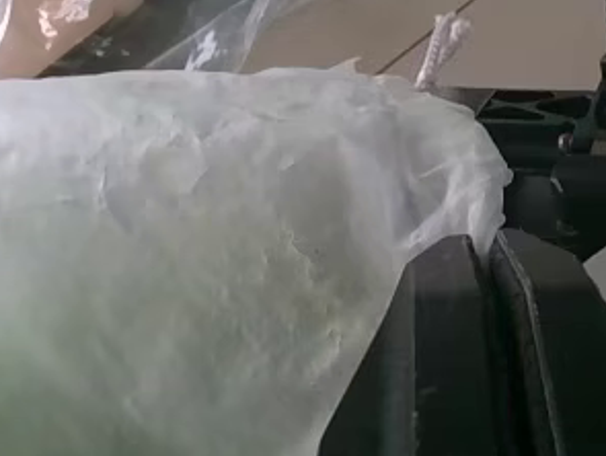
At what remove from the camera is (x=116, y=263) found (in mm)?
108

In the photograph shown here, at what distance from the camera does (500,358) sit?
73 mm

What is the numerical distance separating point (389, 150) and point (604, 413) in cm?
6.5

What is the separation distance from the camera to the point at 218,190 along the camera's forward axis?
0.114m

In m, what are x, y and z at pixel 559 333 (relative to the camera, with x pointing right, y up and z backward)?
(0.022, -0.009, -0.069)

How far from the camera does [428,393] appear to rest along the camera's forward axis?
6.7 cm

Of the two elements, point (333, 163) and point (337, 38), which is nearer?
point (333, 163)

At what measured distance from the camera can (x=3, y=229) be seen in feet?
0.372

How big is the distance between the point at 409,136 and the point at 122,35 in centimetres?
19.3

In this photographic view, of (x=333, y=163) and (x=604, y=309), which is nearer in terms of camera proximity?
(x=604, y=309)

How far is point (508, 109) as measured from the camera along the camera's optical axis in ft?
0.449

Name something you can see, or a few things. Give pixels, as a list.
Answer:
- drawstring bag [60,339]

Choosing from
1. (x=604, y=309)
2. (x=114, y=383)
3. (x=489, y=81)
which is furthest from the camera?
(x=489, y=81)

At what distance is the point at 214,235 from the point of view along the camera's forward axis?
0.111 meters

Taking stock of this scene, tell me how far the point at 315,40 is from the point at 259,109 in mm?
165

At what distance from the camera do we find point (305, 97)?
0.128 m

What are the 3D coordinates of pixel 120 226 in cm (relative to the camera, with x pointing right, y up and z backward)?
(-2.3, 0.0, -11.1)
